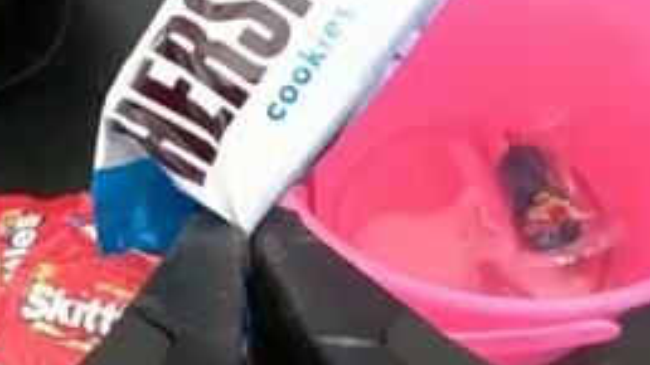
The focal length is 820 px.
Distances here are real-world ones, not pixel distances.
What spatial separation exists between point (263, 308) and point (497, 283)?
9.65 inches

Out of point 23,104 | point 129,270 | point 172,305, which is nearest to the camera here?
point 172,305

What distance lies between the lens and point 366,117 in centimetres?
33.5

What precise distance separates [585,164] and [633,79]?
0.043 metres

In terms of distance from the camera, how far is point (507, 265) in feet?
1.076

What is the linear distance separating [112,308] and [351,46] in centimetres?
22.7

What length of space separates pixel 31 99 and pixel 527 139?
229 mm

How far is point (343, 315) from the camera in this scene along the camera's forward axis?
0.077m

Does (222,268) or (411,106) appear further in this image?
(411,106)

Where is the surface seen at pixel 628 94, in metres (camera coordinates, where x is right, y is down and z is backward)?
(0.102, -0.031, -0.302)

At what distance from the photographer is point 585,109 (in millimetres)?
322

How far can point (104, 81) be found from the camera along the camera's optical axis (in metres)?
0.389

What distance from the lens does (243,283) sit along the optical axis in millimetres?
83

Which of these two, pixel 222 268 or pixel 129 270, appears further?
pixel 129 270

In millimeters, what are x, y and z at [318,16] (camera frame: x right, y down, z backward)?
(-1, -20, -100)

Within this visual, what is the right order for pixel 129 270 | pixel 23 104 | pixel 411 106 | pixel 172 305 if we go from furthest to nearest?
pixel 23 104 > pixel 411 106 > pixel 129 270 > pixel 172 305

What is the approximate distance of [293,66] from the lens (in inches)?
3.91

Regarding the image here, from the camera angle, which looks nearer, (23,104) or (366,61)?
(366,61)

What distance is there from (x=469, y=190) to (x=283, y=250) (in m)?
0.262

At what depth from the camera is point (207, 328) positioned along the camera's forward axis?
7.1 centimetres

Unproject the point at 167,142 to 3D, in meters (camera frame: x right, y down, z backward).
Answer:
(-0.020, -0.005, -0.101)

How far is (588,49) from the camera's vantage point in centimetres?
30.5
